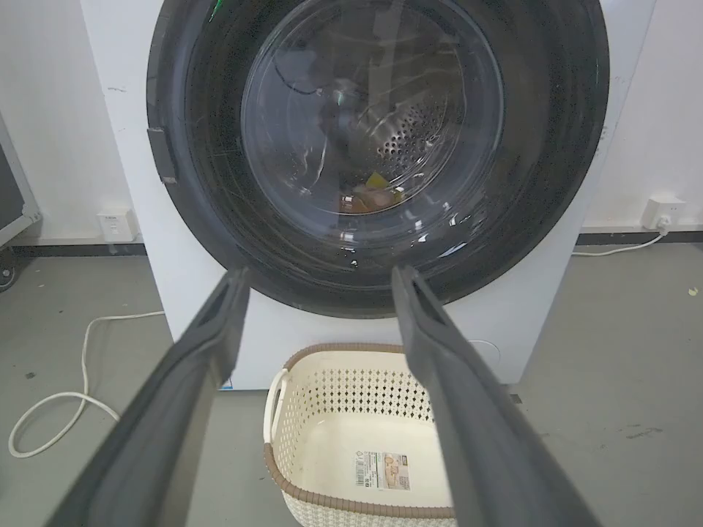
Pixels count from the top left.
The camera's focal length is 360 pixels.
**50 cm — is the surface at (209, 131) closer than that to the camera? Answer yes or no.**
yes

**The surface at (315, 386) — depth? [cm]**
61.4 cm

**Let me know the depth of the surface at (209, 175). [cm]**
41.6 cm

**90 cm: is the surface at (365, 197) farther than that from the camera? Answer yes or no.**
no

